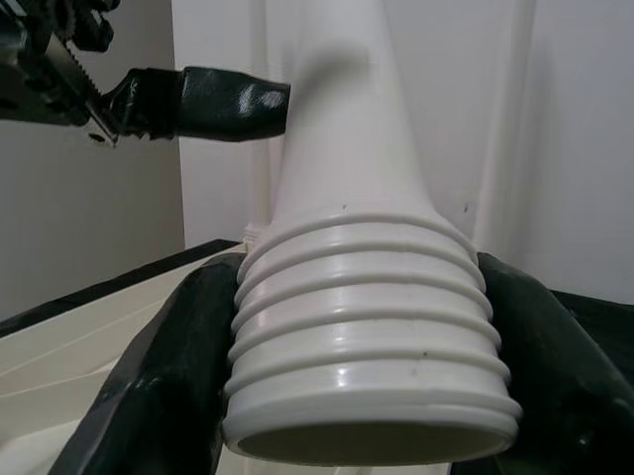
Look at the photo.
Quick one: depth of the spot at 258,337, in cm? That's 6.1 cm.
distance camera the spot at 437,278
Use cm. I'd estimate 6.1 cm.
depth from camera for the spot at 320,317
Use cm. Roughly 5.7 cm.
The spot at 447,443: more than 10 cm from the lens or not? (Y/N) N.
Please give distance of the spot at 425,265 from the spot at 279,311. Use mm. I get 24 mm.
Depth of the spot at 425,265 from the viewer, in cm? About 6.2 cm.
